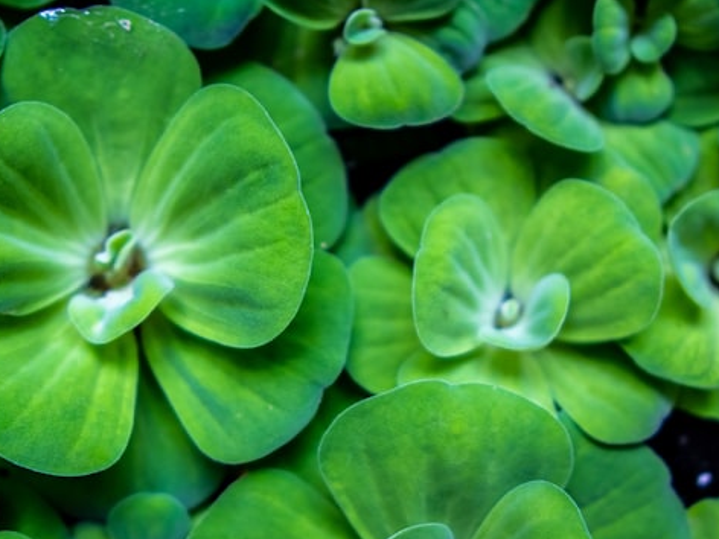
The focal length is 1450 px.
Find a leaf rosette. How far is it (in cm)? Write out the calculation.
Pixel: (122, 259)
Edges: (76, 12), (209, 456)
Span in the image = √((209 − 76)² + (456 − 12)²) = 463 px
Actual span ≈ 9.3 cm
Depth = focal length × actual span / span in the image = 1450 × 9.3 / 463 = 29.1 cm
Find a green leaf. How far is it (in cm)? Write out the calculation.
Pixel: (226, 220)
Edges: (207, 89), (241, 344)
Span in the image = √((241 − 207)² + (344 − 89)²) = 257 px
Actual span ≈ 5.1 cm
Depth = focal length × actual span / span in the image = 1450 × 5.1 / 257 = 28.8 cm
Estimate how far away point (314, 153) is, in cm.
30.5
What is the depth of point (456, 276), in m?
0.30
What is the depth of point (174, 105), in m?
0.30
